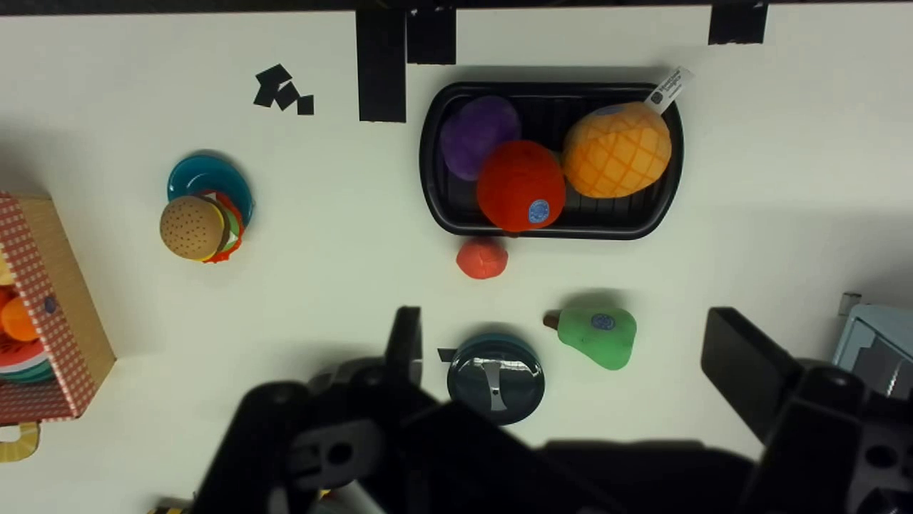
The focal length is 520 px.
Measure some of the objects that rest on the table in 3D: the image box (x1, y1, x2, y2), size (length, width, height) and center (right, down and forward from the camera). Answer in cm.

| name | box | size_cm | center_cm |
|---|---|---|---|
| green pear plush toy | [544, 308, 636, 371] | [8.8, 5.8, 6.1] | [14.5, 7.1, 56.7] |

